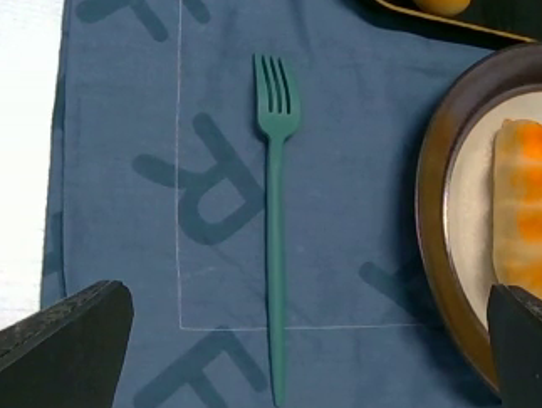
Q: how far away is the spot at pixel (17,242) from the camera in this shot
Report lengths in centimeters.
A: 29.9 cm.
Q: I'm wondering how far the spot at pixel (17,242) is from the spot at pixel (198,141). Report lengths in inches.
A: 3.7 in.
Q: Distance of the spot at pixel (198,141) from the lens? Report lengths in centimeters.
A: 32.9 cm.
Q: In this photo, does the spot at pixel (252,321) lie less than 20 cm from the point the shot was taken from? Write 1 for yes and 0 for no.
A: 0
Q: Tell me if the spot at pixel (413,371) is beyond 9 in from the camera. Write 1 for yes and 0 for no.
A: 1
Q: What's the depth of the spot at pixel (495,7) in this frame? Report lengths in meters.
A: 0.402 m.
